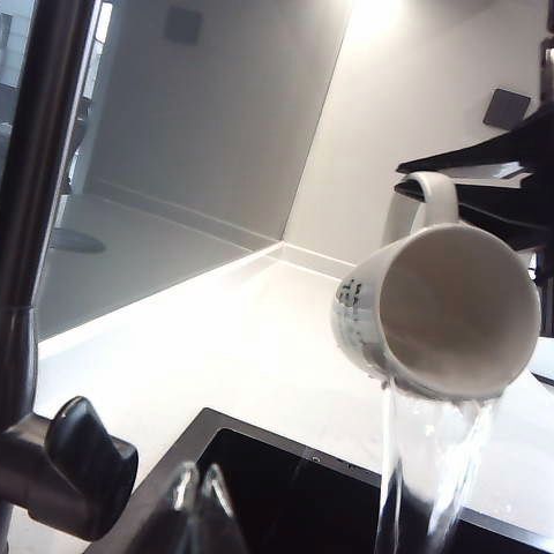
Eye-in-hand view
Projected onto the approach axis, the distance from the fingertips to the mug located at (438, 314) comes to 0.191 m.
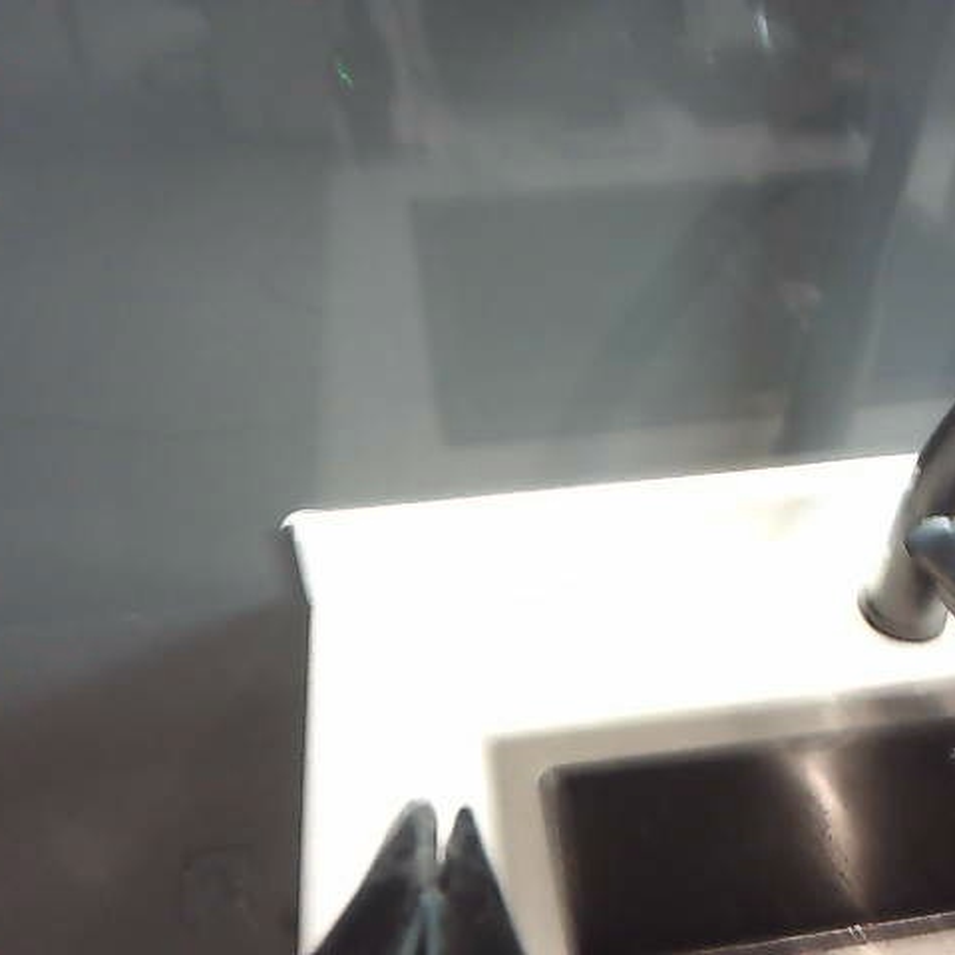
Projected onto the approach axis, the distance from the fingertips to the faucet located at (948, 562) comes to 0.296 m.
